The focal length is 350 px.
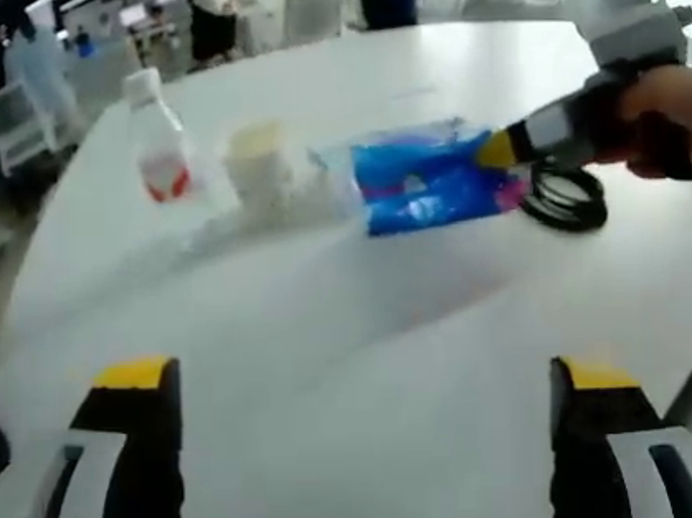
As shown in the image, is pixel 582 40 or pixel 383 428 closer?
pixel 383 428

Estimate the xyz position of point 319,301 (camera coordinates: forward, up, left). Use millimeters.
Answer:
(272, -33, 21)

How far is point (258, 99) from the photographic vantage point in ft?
2.01

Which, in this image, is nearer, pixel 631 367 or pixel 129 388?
pixel 129 388

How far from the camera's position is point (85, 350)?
249mm

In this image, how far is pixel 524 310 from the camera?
0.24 meters

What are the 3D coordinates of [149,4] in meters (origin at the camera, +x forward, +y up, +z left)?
(2.116, 2.165, 1.803)

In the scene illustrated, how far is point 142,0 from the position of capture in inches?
81.06

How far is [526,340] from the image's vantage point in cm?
22.2

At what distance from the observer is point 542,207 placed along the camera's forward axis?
307mm

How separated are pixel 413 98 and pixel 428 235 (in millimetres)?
336

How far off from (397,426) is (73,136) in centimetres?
269.6

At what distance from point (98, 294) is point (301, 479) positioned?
10.69 inches

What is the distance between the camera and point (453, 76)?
0.61 metres

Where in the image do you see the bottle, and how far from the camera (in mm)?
(159,137), 249 mm

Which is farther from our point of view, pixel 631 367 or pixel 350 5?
pixel 350 5

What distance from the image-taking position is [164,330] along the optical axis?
0.26 meters

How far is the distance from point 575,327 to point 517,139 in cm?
14.6
